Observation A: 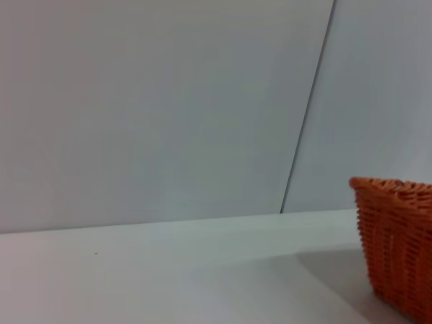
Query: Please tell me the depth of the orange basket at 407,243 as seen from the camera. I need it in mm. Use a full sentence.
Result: As far as I can tell, the orange basket at 407,243 is 357 mm from the camera.
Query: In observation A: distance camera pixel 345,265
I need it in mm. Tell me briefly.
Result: The distance from the camera to pixel 345,265 is 487 mm.
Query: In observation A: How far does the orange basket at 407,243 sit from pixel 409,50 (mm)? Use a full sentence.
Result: Pixel 409,50 and the orange basket at 407,243 sit about 322 mm from each other.
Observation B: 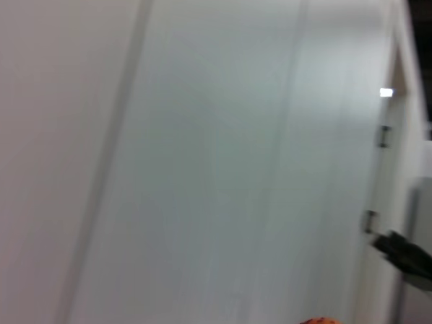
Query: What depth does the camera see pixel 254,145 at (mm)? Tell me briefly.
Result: The camera depth at pixel 254,145 is 477 mm.
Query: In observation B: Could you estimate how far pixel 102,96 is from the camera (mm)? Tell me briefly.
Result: Pixel 102,96 appears at a camera distance of 285 mm.
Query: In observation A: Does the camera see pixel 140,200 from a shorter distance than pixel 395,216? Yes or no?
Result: no
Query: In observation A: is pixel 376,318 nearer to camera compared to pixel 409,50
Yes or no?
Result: yes
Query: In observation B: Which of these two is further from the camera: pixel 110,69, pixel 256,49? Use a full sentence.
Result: In terms of distance to the camera, between pixel 110,69 and pixel 256,49 the larger belongs to pixel 256,49.
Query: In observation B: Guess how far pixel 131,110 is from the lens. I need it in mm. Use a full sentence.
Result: Seen from the camera, pixel 131,110 lies at a depth of 308 mm.
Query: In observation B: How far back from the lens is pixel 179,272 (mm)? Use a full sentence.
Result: Relative to the camera, pixel 179,272 sits at a depth of 385 mm.
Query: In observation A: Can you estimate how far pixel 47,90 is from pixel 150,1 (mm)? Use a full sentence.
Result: Taking depth into account, pixel 150,1 and pixel 47,90 are 127 mm apart.
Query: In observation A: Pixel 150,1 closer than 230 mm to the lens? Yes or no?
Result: no
